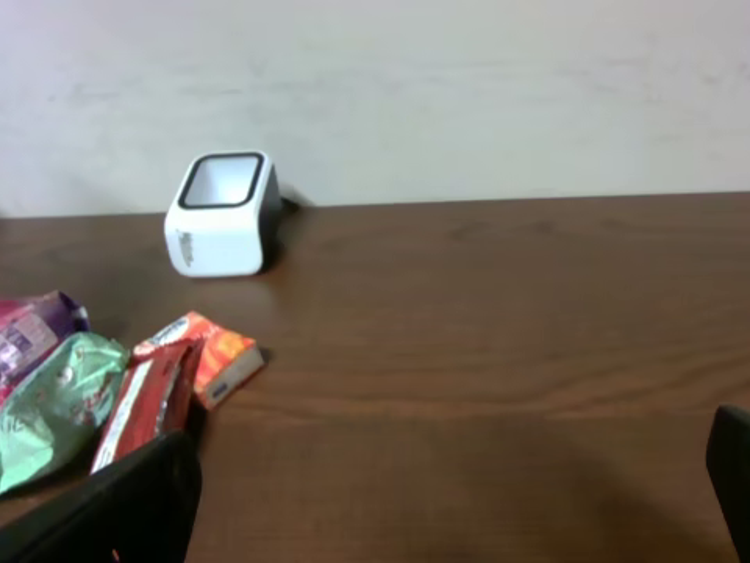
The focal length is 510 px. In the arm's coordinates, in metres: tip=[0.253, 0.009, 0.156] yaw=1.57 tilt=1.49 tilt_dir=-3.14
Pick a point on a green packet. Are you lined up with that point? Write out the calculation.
Green packet: pixel (53, 413)
Going straight down, the gripper lands: below the picture
Error right in the picture: about -0.235 m
Error up in the picture: about 0.155 m
Picture right, in the arm's axes = (cos(yaw), sin(yaw)) = (cos(1.57), sin(1.57)) = (0.001, 1.000)
Picture up, in the arm's axes = (-sin(yaw), cos(yaw)) = (-1.000, 0.001)
Move = error right * picture right + error up * picture up = -0.235 * (0.001, 1.000) + 0.155 * (-1.000, 0.001) = (-0.155, -0.235) m
Target = tip + move = (0.253, 0.009) + (-0.155, -0.235) = (0.098, -0.226) m
Distance to move = sqrt((-0.155)^2 + (-0.235)^2) = 0.282 m
Lined up (within 0.02 m)? 0.282 >= 0.02, so no
